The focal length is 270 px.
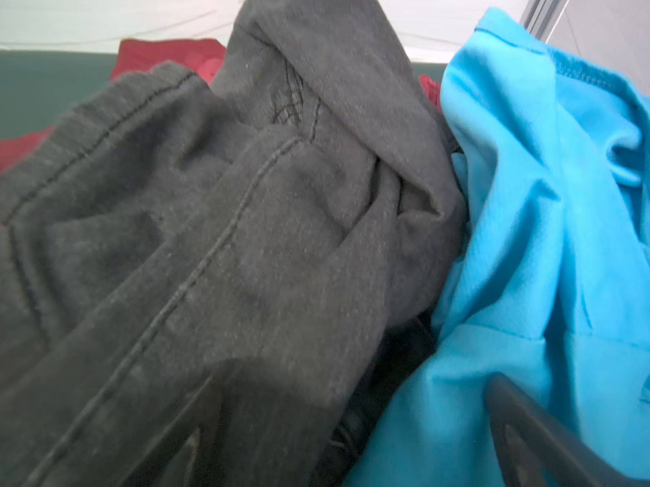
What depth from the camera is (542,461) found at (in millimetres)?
65

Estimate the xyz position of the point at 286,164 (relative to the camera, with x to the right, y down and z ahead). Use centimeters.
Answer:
(-1.7, -3.3, 12.1)

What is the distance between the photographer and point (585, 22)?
299 millimetres

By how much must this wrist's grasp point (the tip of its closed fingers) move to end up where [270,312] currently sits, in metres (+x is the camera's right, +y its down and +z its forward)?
(-0.024, -0.025, 0.007)

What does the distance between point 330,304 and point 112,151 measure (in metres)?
0.101

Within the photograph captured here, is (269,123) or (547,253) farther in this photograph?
(269,123)

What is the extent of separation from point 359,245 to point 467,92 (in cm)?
8.2

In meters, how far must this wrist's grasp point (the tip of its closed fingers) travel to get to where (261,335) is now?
0.032

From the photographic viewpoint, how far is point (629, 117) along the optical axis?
0.128m

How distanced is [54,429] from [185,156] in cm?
9.8

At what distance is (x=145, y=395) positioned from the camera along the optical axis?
88 millimetres

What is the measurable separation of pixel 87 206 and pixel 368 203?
10.9cm

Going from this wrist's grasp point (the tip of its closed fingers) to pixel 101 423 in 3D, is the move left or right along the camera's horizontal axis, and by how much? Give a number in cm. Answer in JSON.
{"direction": "left", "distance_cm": 6.8}

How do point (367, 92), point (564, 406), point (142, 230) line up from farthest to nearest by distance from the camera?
point (367, 92) > point (142, 230) > point (564, 406)

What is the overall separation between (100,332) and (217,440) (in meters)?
0.048

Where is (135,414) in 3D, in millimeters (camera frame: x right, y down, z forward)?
(-56, 48, 86)

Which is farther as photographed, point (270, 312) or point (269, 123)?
point (269, 123)

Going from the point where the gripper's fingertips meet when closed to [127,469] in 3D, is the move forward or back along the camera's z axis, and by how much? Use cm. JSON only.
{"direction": "back", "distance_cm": 3.3}

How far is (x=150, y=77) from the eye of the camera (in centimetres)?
12.9

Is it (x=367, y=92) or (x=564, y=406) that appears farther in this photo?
(x=367, y=92)

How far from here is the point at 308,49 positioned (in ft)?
0.438

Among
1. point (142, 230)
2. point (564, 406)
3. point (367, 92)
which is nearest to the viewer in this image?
point (564, 406)

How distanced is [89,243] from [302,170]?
8.1 cm

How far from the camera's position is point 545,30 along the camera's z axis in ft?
1.121

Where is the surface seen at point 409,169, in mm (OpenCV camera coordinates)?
(38, -31, 118)

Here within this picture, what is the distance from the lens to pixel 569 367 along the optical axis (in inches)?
3.32

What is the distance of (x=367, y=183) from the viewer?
0.126 meters
